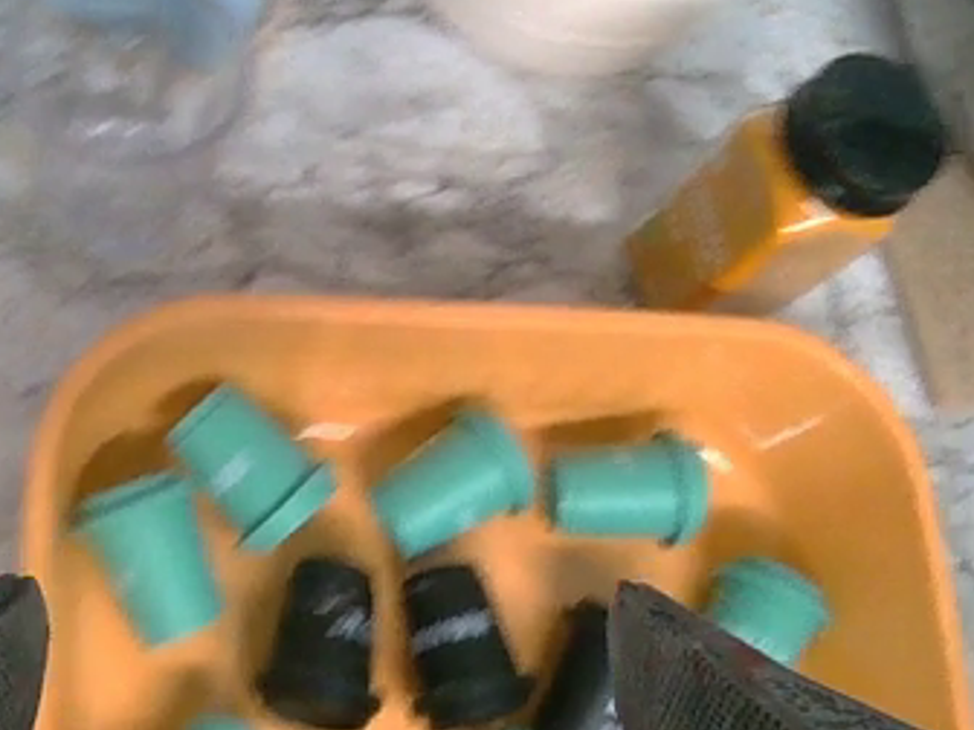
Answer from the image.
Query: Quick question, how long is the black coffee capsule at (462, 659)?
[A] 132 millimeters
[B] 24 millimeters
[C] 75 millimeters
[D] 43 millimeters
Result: [D] 43 millimeters
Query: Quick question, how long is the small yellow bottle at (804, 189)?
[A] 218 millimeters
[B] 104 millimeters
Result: [B] 104 millimeters
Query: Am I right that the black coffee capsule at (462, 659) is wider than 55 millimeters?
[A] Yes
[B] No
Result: [B] No
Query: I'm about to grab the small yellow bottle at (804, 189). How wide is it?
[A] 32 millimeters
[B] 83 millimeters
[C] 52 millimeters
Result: [C] 52 millimeters
